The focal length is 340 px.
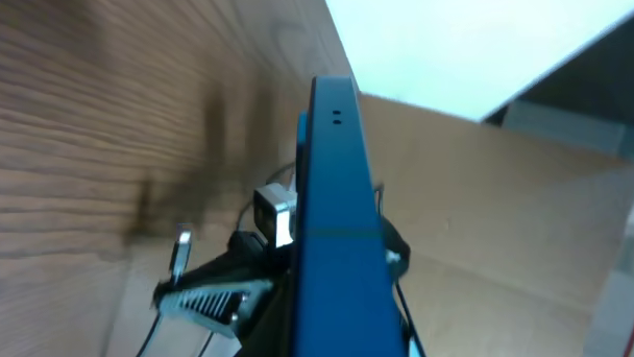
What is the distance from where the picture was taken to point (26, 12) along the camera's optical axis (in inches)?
6.05

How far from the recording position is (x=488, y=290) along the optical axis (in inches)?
36.94

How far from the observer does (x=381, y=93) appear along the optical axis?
98.9cm

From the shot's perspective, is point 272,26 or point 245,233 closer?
point 245,233

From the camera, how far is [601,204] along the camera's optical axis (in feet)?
2.84

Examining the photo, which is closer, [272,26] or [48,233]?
[48,233]

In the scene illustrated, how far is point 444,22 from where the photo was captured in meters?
0.49

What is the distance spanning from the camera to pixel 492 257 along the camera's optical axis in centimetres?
93.6

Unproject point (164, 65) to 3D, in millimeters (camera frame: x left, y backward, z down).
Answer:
(110, -243, -82)

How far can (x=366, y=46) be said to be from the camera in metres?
0.68

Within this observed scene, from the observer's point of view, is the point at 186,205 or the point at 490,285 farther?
the point at 490,285

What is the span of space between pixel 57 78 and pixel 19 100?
0.070 feet

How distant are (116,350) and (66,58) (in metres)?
0.24

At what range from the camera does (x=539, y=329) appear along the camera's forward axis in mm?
902

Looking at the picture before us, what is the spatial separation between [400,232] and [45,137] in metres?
0.93

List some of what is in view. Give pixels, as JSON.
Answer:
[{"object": "phone", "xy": [334, 231]}]

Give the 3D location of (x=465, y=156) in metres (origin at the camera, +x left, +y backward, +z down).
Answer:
(-0.422, -0.958, -0.064)

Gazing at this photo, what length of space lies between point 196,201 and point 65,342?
0.495 ft
